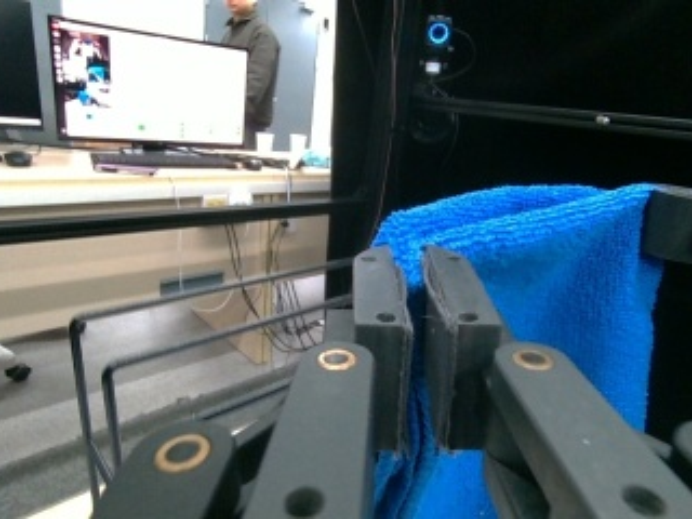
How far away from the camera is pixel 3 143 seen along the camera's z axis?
1.479m

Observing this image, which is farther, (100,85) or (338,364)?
(100,85)

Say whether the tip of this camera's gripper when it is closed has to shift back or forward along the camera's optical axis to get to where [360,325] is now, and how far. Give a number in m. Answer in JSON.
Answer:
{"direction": "back", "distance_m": 0.034}

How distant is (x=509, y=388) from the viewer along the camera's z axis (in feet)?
0.213

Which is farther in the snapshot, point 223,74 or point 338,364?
point 223,74

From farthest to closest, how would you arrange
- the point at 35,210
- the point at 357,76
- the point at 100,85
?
the point at 100,85 > the point at 357,76 > the point at 35,210

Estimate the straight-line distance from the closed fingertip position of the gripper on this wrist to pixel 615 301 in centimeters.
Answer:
10.4

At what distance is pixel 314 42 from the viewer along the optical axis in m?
4.838

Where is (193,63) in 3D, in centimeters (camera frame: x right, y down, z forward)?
(-53.0, -68.2, 164.5)

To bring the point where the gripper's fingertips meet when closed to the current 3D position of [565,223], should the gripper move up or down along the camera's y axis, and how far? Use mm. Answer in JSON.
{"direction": "up", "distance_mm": 19}

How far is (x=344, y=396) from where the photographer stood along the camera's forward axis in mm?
62

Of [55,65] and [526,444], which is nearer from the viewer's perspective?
[526,444]

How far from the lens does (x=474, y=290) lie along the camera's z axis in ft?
0.286

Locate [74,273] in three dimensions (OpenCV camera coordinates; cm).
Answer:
(-74.3, 3.9, 130.3)

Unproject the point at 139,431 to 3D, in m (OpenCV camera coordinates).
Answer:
(-0.624, 0.521, 1.432)

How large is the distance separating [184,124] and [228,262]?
0.535 meters

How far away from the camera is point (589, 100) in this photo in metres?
1.091

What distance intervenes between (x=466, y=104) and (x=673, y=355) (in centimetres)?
82.1

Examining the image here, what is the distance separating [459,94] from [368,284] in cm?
140.0

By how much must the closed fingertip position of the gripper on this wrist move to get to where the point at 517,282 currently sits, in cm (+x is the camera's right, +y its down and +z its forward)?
(4.3, 0.0, 3.7)

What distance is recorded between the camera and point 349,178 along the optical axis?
4.769 ft

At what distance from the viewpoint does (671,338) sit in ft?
3.509

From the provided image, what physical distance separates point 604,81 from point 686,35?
0.554 ft

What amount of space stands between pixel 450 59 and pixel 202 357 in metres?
1.384

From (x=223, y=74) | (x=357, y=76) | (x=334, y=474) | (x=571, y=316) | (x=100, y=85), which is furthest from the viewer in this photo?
(x=223, y=74)

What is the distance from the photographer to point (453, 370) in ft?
0.257

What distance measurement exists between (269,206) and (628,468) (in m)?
1.230
